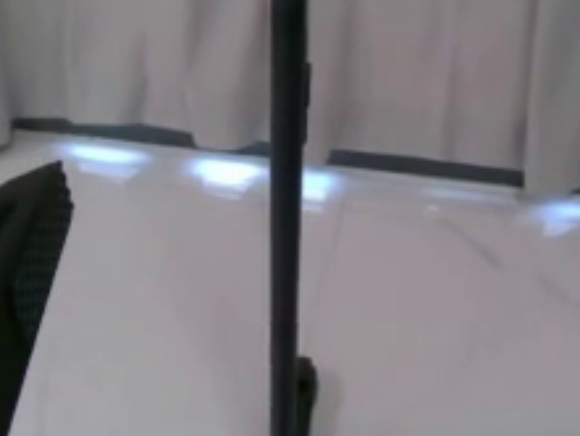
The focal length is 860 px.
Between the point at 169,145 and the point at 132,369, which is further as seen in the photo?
the point at 169,145

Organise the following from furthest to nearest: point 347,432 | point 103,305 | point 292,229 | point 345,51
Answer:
point 345,51
point 103,305
point 347,432
point 292,229

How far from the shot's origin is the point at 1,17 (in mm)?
1416

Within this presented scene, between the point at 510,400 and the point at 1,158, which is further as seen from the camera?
the point at 1,158

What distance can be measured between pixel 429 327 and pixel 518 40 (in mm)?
481

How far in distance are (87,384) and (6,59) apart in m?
0.669

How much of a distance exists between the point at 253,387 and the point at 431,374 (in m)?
0.226

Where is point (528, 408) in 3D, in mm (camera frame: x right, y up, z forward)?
(294, -233, 1028)

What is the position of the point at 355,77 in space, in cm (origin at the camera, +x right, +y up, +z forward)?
(11.1, 23.1, 139.7)

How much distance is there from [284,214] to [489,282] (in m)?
0.725

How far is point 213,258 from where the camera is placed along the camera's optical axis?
126.1 cm

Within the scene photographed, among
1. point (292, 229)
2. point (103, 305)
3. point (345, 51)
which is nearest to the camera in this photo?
point (292, 229)

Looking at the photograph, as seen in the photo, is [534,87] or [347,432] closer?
[347,432]

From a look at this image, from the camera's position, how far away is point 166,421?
3.298 feet

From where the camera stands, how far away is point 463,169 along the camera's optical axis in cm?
141.6

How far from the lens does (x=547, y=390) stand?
1.053 meters

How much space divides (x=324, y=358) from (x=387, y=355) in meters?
0.082

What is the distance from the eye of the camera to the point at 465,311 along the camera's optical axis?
3.845 feet

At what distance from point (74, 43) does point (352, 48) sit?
470mm

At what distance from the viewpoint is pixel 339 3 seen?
1.332 m

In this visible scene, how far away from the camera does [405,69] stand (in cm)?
137.9

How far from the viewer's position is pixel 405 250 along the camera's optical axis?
1.282m

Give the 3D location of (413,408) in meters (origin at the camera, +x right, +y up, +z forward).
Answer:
(0.152, -0.231, 1.027)
